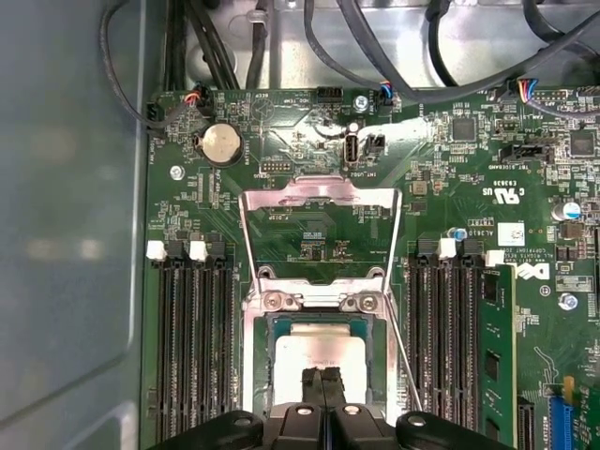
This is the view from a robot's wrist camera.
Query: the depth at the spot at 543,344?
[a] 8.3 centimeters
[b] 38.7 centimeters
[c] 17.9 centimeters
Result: c
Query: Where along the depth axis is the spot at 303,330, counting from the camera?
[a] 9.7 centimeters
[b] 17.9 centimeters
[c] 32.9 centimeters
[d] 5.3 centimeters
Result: b
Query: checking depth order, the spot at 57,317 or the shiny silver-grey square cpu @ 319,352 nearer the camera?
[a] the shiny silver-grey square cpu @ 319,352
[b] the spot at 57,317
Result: b
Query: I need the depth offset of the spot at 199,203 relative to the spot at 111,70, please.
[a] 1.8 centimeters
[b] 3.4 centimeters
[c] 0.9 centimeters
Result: b
